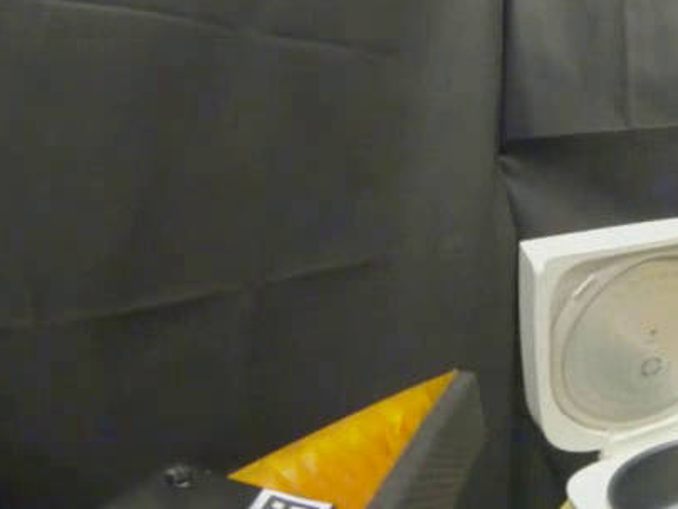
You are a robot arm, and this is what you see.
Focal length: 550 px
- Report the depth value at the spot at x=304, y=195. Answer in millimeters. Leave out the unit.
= 837
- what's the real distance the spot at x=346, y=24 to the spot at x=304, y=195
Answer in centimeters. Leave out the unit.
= 33.7
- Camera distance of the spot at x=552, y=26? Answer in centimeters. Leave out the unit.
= 98.1
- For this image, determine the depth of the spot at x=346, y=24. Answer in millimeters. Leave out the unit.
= 851
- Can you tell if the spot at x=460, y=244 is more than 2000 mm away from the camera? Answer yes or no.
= No
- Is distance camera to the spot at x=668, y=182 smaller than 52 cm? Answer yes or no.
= No
